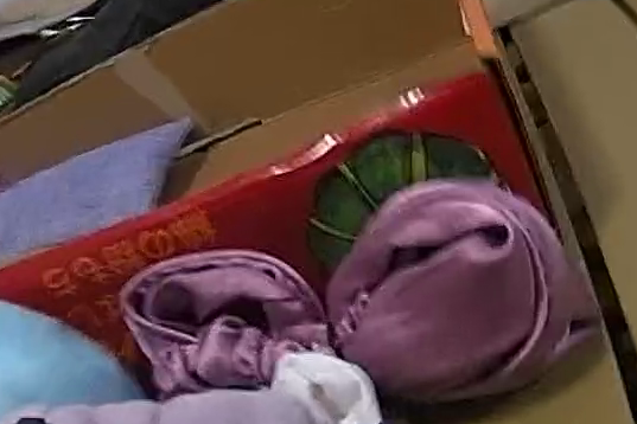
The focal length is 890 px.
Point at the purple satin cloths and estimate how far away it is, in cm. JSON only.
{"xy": [448, 297], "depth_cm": 18.5}
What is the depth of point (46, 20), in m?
0.610
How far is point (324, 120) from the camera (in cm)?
43.0
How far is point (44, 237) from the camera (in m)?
0.422
